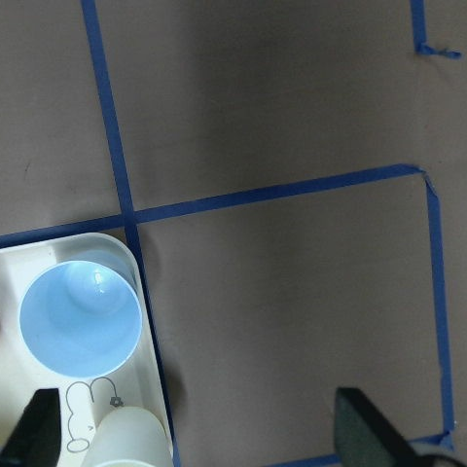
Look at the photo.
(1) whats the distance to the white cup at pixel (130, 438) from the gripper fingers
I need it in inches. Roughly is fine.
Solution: around 7 in
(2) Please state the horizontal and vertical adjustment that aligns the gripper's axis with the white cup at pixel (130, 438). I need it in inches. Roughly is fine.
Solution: left 2 in, then down 4 in
